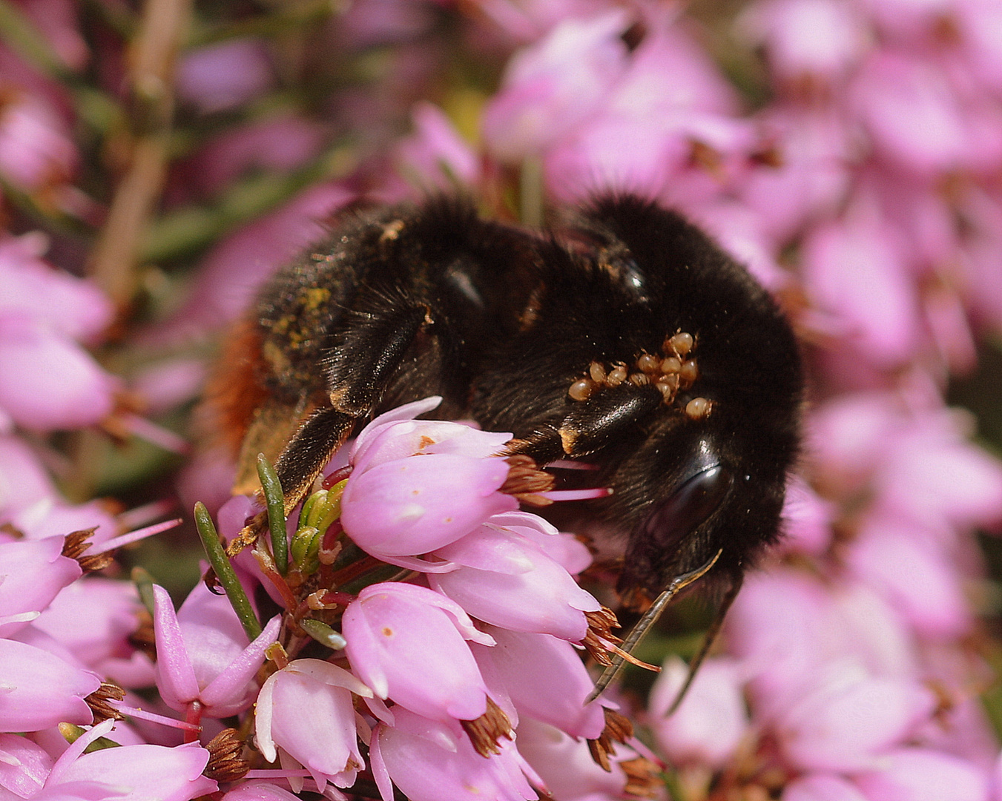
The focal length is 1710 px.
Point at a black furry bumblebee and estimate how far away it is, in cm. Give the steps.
Pixel: (544, 367)
Endpoints: (259, 302), (796, 423)
Size in pixels = √((796 - 259)² + (423 - 302)²) = 550 px
True size ≈ 2.0 cm
Distance = focal length · true size / size in pixels = 1710 · 2.0 / 550 = 6.2 cm
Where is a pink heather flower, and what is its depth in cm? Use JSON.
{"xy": [421, 484], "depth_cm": 5.3}
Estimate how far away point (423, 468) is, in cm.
5.3
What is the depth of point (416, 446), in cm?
5.4
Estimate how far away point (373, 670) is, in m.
0.05
